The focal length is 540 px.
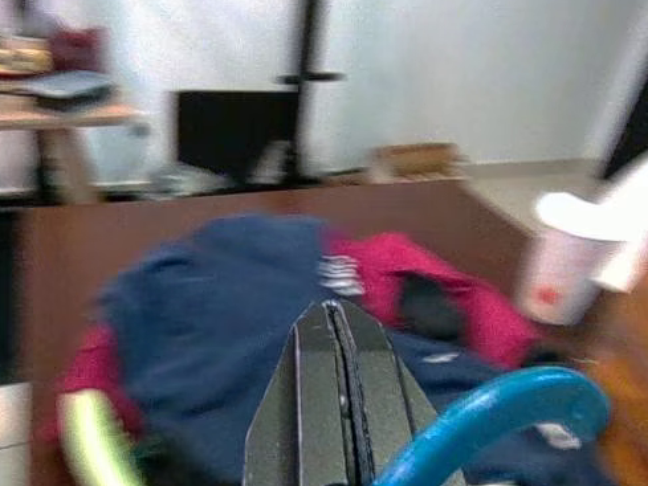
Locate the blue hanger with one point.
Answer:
(486, 427)

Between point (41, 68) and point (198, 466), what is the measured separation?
1.022 metres

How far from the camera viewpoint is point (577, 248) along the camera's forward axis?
54.1 cm

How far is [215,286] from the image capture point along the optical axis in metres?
0.393

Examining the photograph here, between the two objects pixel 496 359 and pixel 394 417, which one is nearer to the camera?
pixel 394 417

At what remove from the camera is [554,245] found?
56.0cm

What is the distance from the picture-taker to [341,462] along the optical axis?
0.220 feet

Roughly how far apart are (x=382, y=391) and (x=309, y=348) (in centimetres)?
1.4

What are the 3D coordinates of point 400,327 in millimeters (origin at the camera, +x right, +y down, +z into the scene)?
(61, 67, 422)

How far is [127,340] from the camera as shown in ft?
1.219

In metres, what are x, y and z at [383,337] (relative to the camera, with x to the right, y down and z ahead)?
(0.010, 0.016, 0.091)

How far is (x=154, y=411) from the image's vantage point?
1.054 feet

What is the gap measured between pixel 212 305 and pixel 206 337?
0.027 metres

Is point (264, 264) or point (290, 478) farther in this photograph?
point (264, 264)

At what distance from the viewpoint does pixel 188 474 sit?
0.958 feet

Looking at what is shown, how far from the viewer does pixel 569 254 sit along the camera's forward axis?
0.547 m

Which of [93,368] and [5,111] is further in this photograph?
[5,111]

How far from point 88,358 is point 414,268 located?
0.280 metres
